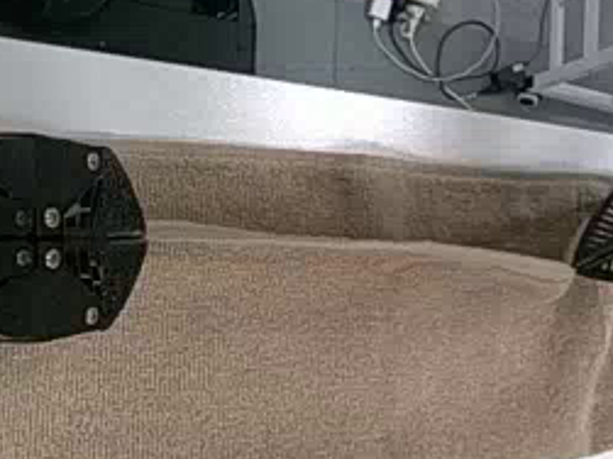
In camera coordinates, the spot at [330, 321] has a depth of 259 millimetres.
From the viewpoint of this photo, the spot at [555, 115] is 1359 millimetres away.
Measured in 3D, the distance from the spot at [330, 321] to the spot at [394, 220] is 62 millimetres.
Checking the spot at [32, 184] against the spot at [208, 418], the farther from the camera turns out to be the spot at [208, 418].
